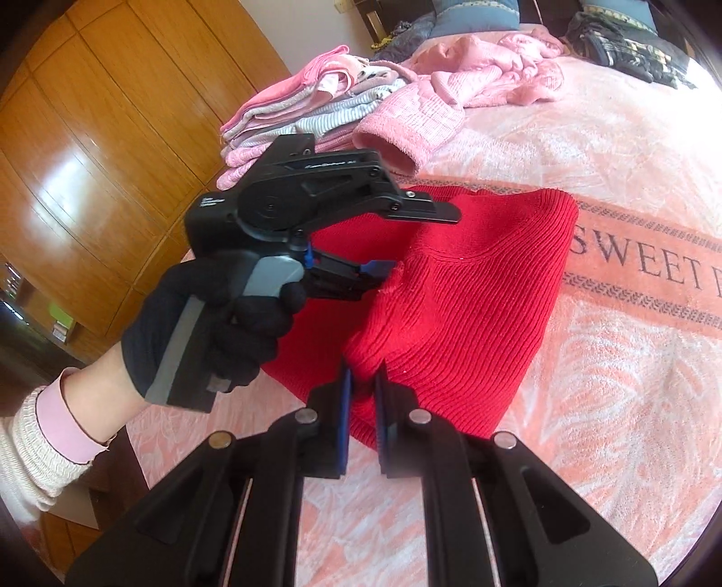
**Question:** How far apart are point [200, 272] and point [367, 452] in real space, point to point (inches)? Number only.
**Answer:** 7.1

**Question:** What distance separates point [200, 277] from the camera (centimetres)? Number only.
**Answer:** 14.0

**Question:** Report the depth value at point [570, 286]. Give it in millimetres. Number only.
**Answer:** 192

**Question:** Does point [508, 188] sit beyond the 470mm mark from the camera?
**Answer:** no

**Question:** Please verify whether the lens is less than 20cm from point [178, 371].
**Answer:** yes

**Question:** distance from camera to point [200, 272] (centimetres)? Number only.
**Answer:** 14.2

